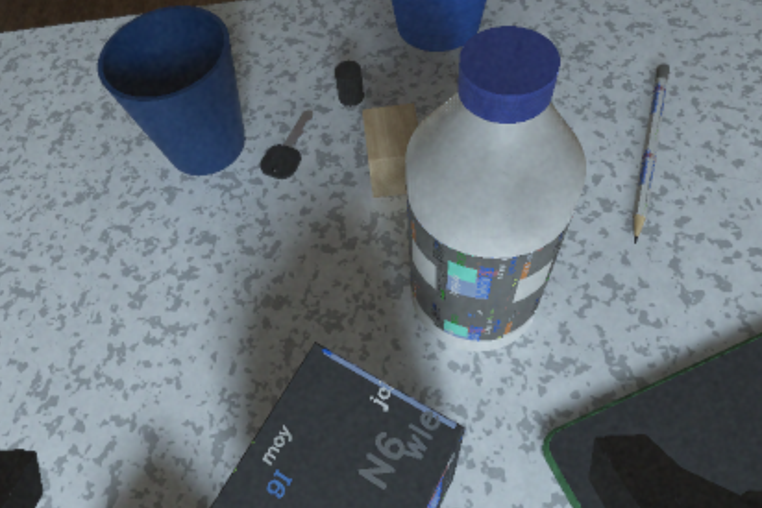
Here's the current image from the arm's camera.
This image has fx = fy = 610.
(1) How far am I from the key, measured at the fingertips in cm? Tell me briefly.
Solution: It's 28.3 cm.
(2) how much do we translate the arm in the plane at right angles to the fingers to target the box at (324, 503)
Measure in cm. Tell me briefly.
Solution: 0.2 cm right and 6.3 cm down should do it.
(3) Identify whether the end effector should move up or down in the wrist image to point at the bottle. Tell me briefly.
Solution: Move up in the image.
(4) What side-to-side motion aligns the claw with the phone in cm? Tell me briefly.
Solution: 18.4 cm right or so.
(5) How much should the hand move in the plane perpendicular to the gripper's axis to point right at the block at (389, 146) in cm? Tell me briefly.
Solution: Correction is 4.2 cm right and 0.9 cm up.
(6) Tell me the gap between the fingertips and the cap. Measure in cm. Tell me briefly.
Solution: 29.8 cm from the fingertips.
